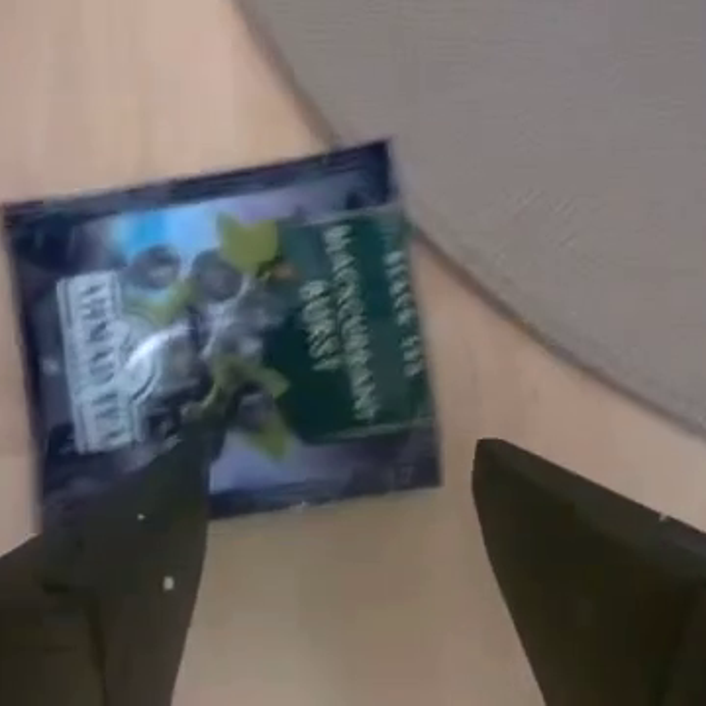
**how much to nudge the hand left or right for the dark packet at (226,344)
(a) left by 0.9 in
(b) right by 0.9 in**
(a)

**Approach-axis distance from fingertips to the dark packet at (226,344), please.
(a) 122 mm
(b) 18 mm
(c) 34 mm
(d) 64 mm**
(b)

